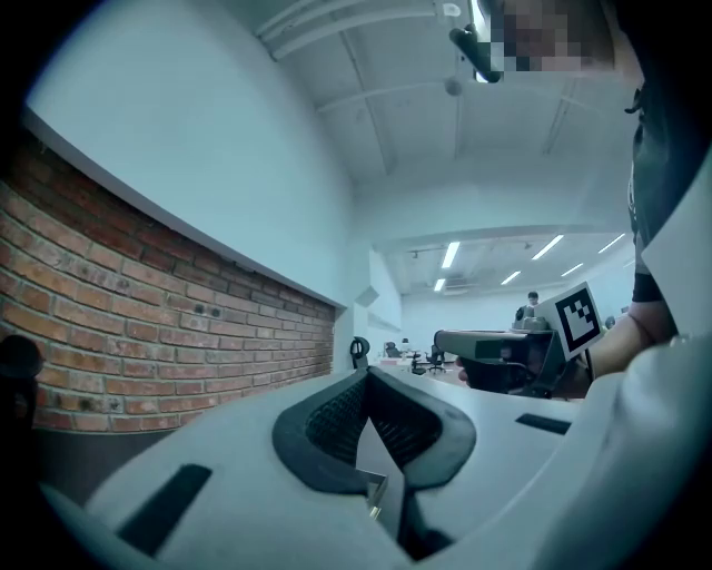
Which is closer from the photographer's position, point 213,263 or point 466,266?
point 213,263

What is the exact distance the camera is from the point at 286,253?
0.827 meters

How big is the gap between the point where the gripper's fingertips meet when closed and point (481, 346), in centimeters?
12.6

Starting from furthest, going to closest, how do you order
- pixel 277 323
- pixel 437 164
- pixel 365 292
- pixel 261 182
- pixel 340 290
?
pixel 437 164 > pixel 365 292 > pixel 340 290 > pixel 277 323 > pixel 261 182

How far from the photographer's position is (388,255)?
12.513 ft

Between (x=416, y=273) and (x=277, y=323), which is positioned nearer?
(x=277, y=323)

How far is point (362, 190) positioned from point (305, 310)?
1.747 meters

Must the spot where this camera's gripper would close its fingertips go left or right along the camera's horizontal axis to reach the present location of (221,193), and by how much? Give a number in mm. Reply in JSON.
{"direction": "left", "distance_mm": 526}

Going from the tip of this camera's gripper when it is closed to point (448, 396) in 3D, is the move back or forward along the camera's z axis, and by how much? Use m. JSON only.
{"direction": "back", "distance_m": 0.045}

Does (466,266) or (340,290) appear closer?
(340,290)

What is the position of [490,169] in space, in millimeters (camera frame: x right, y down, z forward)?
(1638, -1475, 1574)

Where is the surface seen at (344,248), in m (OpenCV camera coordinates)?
(-0.165, -0.356, 1.605)

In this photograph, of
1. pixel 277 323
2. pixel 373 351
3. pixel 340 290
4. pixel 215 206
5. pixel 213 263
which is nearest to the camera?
pixel 215 206

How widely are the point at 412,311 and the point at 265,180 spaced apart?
5.379 metres

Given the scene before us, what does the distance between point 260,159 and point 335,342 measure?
56.96 inches

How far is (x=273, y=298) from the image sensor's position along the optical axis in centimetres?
87.7

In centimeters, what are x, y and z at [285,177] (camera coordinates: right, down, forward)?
(-43.8, -62.4, 82.5)

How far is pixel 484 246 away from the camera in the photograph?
3.227 meters

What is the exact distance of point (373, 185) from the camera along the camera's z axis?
2035 mm

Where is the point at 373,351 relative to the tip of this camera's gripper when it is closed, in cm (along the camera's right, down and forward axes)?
(19.9, 109.0, 268.4)

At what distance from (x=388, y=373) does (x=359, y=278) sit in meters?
1.501

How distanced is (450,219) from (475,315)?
4.443 m

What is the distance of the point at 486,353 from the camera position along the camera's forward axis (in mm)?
146

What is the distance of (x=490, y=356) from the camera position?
14.4cm

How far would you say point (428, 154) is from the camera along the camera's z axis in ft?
6.046

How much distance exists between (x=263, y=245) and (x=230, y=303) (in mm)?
295

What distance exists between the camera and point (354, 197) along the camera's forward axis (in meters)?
2.065
